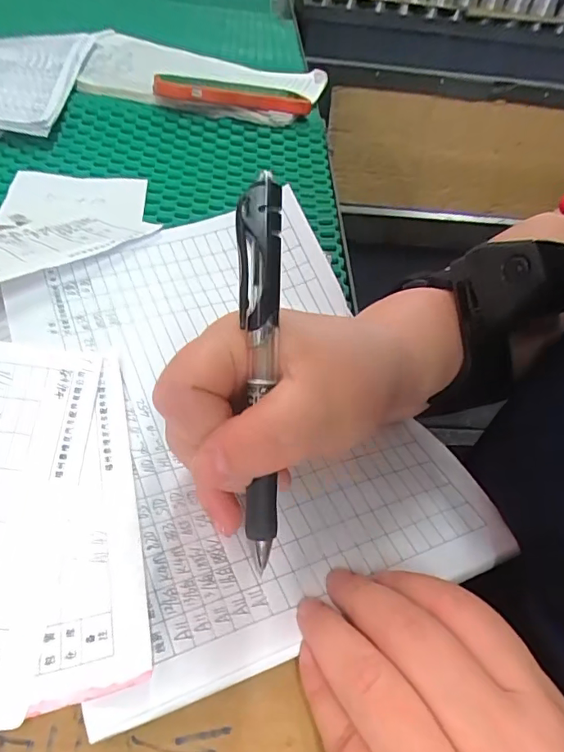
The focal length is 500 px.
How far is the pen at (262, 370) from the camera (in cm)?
17.6
